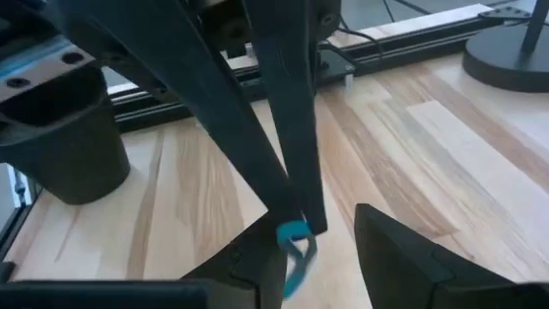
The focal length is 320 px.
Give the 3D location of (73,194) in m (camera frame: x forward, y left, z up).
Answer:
(0.345, 0.211, -0.043)

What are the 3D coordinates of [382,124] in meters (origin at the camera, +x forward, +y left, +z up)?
(0.376, -0.129, 0.035)

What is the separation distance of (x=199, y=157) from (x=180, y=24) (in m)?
0.321

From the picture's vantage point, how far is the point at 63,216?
1.142 feet

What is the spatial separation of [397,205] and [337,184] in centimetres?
6.1

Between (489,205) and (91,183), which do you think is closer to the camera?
(489,205)

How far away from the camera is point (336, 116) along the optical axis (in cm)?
40.5

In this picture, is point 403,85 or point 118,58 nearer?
point 118,58

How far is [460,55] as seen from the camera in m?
0.475

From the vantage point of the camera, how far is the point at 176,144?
419mm

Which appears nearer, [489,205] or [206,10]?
[206,10]

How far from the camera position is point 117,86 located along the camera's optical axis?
1.759ft

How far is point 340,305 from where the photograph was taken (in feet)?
0.730

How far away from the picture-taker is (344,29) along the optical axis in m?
0.597

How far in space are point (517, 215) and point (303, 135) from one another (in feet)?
0.860

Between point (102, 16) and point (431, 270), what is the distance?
90 millimetres

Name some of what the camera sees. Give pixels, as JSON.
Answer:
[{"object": "bluish rubber band", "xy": [295, 248]}]

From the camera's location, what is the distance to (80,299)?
3.7 centimetres
